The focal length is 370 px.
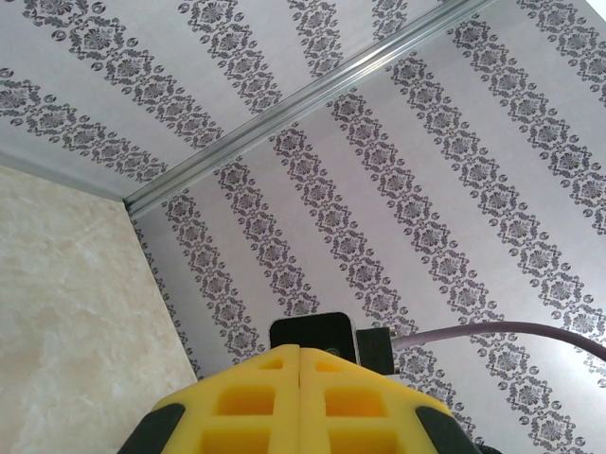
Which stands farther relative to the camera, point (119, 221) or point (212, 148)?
point (212, 148)

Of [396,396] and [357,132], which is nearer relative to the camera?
[396,396]

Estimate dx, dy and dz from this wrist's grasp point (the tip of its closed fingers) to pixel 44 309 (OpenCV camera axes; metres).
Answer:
(-0.291, 0.058, 0.331)

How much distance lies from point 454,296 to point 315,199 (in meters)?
0.31

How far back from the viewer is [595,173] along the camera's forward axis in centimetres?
62.8

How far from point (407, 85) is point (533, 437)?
2.134 ft

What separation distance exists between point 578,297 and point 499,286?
12.1 cm

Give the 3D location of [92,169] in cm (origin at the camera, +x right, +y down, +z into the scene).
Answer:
(-35.8, -10.6, 64.8)

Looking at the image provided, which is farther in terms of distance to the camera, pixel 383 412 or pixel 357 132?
pixel 357 132

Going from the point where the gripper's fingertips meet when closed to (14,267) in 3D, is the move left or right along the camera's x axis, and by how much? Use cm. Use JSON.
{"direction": "left", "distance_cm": 32.2}

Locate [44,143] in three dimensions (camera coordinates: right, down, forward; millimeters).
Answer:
(-371, -128, 543)

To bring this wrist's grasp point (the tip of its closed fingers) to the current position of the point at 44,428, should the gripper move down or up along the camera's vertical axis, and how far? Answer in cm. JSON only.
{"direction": "down", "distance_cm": 15.7}

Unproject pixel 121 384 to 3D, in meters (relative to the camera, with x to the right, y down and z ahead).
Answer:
(-0.225, 0.198, 0.474)

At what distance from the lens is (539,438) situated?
59.4 centimetres

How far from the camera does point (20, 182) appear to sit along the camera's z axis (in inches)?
19.51

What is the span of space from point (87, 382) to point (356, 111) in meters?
0.63

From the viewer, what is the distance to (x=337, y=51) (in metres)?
0.68

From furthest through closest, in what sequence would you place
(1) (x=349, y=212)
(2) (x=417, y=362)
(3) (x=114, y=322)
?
(1) (x=349, y=212)
(2) (x=417, y=362)
(3) (x=114, y=322)

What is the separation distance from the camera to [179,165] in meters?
0.77

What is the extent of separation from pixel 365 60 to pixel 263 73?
0.21 meters

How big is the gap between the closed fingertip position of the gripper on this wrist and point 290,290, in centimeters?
62.2

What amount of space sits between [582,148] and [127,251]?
0.81m

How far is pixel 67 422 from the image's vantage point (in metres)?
0.38

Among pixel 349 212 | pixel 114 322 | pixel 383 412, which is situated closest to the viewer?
pixel 383 412

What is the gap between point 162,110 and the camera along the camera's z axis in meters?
0.60

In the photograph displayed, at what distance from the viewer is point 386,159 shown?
0.71 meters

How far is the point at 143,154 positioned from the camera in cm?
68.1
